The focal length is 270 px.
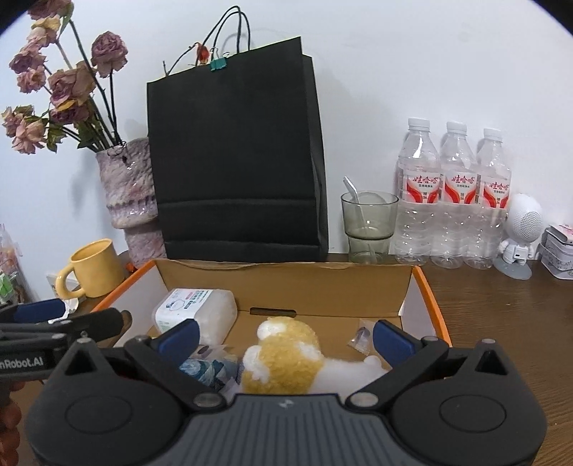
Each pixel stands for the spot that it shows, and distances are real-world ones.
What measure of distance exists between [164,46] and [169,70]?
0.058m

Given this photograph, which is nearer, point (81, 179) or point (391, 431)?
point (391, 431)

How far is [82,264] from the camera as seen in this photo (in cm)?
35.5

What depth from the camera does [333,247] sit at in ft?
1.515

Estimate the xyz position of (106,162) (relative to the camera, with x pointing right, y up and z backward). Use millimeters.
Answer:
(-303, 160, -351)

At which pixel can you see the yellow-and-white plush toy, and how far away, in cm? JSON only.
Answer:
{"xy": [287, 354], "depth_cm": 17.1}

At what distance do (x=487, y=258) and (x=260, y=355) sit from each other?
0.416 m

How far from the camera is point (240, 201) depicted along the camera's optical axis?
1.133 feet

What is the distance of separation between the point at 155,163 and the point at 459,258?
0.510 meters

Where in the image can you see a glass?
(368, 226)

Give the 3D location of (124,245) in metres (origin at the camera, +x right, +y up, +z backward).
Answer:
(-0.419, 0.034, -0.597)

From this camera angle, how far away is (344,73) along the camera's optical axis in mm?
327

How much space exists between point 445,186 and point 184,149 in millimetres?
373

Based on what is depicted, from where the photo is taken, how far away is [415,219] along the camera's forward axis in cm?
35.6

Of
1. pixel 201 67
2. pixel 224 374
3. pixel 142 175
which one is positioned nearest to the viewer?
pixel 224 374

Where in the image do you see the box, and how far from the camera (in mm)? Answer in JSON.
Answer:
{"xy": [428, 298], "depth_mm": 209}

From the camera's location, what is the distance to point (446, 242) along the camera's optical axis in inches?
14.51

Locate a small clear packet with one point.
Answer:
[359, 336]

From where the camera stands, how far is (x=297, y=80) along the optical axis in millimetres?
249

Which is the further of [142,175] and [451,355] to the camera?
[142,175]

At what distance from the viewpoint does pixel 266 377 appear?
0.159m
